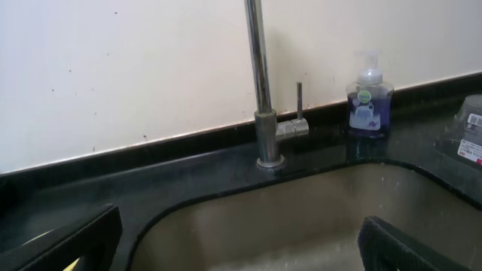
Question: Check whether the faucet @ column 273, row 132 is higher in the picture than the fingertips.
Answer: yes

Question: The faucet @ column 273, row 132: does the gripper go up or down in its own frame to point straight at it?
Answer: down

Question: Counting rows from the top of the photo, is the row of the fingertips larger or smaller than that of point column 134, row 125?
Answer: larger

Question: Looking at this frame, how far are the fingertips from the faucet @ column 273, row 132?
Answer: 33.4 centimeters

